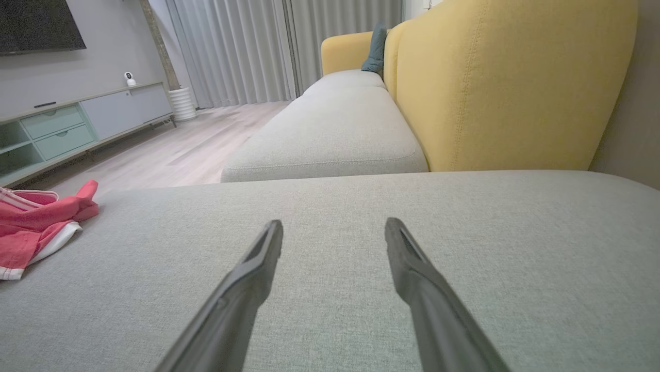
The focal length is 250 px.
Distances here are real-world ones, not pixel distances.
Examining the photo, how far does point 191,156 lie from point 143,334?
1942 millimetres

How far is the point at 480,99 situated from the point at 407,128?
1.010 feet

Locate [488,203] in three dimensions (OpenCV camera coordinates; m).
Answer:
(0.206, -0.005, 0.328)

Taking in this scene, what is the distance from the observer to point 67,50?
6.605 ft

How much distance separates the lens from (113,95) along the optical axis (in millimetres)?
2137

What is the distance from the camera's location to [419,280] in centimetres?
7.7

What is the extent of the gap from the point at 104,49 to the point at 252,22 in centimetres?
169.9

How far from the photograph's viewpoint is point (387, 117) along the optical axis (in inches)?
33.48

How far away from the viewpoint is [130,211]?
17.18 inches

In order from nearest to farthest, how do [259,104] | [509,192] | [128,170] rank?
[509,192] → [128,170] → [259,104]

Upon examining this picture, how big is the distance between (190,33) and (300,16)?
1.539 meters

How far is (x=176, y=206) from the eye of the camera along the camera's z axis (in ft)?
1.391

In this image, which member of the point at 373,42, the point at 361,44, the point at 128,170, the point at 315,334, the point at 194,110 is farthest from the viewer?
the point at 194,110

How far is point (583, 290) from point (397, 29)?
1.789m

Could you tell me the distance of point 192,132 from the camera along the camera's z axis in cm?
258.4

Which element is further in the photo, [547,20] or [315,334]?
[547,20]

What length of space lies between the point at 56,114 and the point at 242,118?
157.3 centimetres

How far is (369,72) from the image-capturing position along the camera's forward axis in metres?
2.215

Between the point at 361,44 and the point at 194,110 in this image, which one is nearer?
the point at 361,44

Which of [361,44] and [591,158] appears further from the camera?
[361,44]

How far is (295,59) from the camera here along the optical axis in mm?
3406

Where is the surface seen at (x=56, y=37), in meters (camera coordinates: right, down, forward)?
(-2.232, -1.384, 1.904)

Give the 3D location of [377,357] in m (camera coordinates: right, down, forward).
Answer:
(0.034, 0.110, 0.185)
